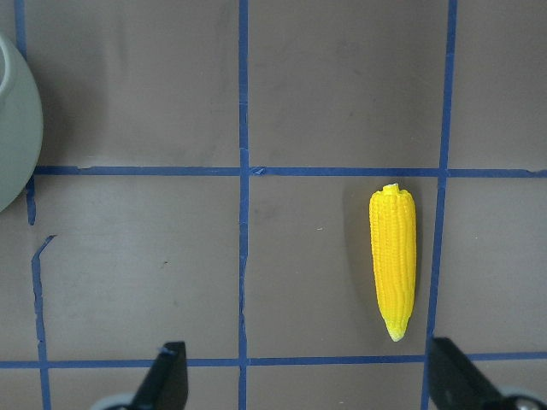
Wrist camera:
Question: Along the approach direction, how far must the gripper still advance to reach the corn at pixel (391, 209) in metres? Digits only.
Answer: 0.276

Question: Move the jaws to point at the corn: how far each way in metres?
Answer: right by 0.112 and up by 0.026

